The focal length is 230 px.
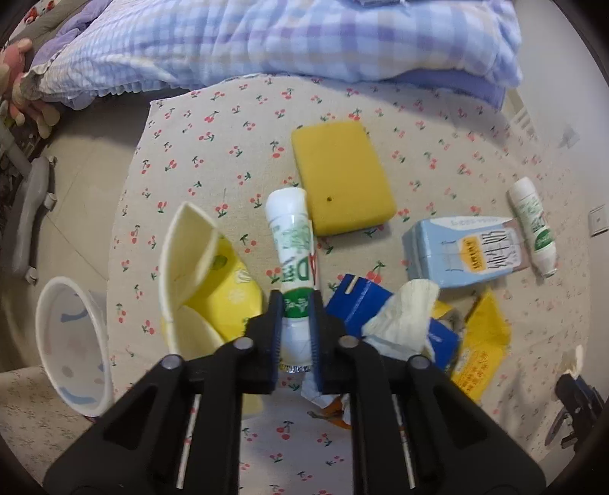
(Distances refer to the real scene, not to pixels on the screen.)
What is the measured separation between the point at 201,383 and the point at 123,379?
0.182 meters

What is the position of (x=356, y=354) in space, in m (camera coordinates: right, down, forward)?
(0.021, 0.039, 0.071)

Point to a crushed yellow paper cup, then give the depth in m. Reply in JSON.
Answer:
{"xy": [194, 259], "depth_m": 0.123}

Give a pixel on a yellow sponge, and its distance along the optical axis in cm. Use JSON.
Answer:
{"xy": [342, 175], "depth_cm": 15.5}

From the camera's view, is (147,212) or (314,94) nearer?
(147,212)

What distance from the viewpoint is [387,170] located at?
0.191m

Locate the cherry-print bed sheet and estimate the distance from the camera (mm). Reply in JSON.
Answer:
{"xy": [198, 160], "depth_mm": 200}

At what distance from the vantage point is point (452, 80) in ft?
0.615

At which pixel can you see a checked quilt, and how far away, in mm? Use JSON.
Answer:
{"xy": [305, 38], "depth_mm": 179}

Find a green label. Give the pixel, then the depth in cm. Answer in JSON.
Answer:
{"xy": [297, 303], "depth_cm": 11.2}

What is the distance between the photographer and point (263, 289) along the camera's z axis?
0.547 feet

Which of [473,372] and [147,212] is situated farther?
[147,212]

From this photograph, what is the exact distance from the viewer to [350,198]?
151 mm

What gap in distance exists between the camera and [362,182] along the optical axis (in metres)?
0.154

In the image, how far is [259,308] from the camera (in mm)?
145

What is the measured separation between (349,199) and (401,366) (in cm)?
10.9

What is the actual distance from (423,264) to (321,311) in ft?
0.282

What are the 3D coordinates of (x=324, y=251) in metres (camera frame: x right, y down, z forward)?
(0.021, 0.008, 0.173)

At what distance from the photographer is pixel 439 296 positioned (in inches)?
6.29

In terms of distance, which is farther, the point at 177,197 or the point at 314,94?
the point at 314,94

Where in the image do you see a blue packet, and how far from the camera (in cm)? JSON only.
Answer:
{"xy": [365, 304], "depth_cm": 14.3}

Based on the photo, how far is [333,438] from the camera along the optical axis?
0.132m

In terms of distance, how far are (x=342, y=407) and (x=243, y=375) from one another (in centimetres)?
10.0
